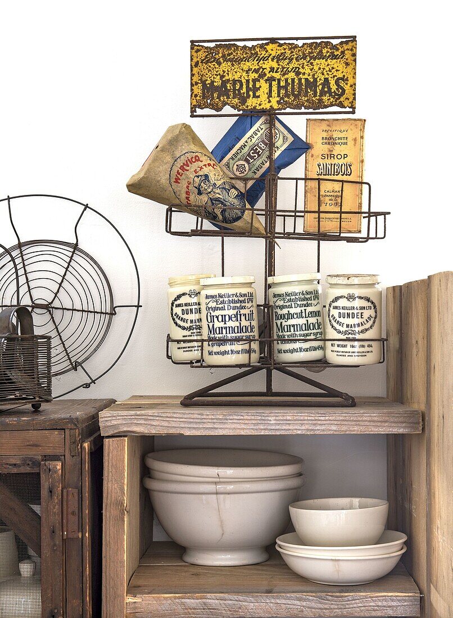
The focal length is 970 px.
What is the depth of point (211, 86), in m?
1.284
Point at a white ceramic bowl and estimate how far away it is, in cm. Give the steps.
Position in the image: (223, 517)
Endpoints: (157, 516), (288, 517)
Span in the image = √((288 − 157)² + (517 − 516)²) = 131 px
Actual span ≈ 17.3 cm
Depth = focal length × actual span ÷ span in the image = 970 × 17.3 ÷ 131 = 128.1 cm
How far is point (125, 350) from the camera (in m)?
1.479
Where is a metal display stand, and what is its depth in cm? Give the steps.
Position in the image: (272, 235)
Endpoints: (267, 405), (326, 37)
Span in the image = √((326 − 267)² + (405 − 37)²) = 373 px
Actual span ≈ 50.7 cm
Depth = focal length × actual span ÷ span in the image = 970 × 50.7 ÷ 373 = 131.8 cm
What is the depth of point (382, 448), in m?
1.451
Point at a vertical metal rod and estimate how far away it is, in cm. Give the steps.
Position in the image: (272, 240)
Endpoints: (269, 393), (272, 113)
Span in the image = √((272 − 269)² + (393 − 113)²) = 280 px
Actual span ≈ 38.1 cm
Depth = focal length × actual span ÷ span in the image = 970 × 38.1 ÷ 280 = 132.0 cm
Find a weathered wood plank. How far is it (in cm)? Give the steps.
Position in the image: (416, 442)
Endpoints: (414, 282), (424, 593)
Span in the image = √((424 − 414)² + (593 − 282)²) = 311 px
Actual span ≈ 40.8 cm
Depth = focal length × actual span ÷ span in the image = 970 × 40.8 ÷ 311 = 127.3 cm
